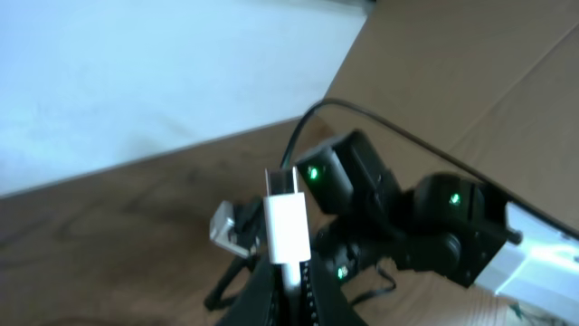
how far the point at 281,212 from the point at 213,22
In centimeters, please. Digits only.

51.2

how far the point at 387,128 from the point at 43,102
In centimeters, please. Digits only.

81.5

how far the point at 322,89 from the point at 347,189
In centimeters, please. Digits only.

78.2

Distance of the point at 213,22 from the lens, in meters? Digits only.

0.504

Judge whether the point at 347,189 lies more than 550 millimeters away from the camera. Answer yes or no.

No.

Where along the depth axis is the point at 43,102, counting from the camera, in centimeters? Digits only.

40.6

